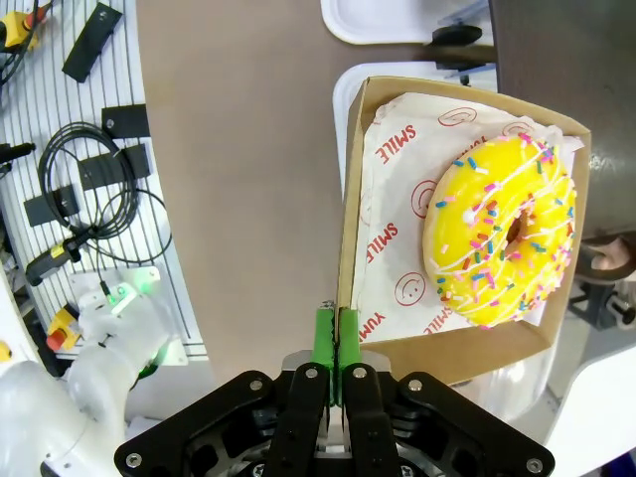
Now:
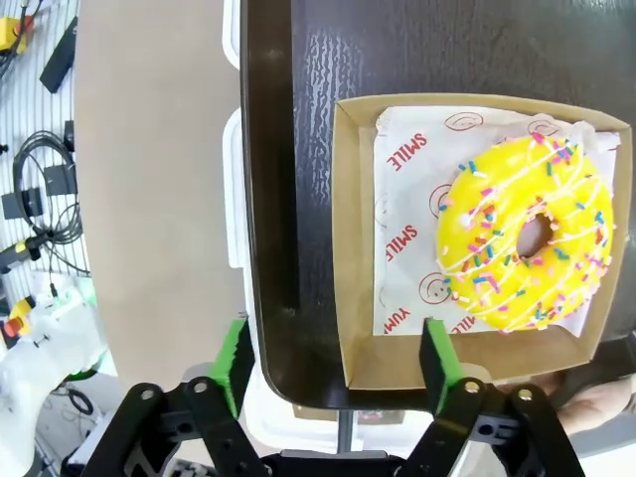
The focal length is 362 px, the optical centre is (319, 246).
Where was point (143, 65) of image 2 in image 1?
[228, 36]
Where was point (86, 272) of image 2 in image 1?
[139, 262]
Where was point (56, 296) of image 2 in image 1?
[108, 294]
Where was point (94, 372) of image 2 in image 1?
[156, 367]
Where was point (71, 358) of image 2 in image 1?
[140, 353]
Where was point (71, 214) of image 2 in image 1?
[116, 205]
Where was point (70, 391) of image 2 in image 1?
hidden
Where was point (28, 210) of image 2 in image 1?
[62, 210]
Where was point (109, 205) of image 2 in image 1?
[199, 176]
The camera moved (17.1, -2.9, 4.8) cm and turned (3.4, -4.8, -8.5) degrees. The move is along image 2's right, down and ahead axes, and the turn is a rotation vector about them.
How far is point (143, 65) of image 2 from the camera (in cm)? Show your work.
Same point in image 1: (228, 36)
Lens distortion: too large to triangulate
Depth ~ 36.5 cm
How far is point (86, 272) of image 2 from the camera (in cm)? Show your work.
Same point in image 1: (139, 262)
Lens distortion: too large to triangulate
Depth ~ 63.0 cm
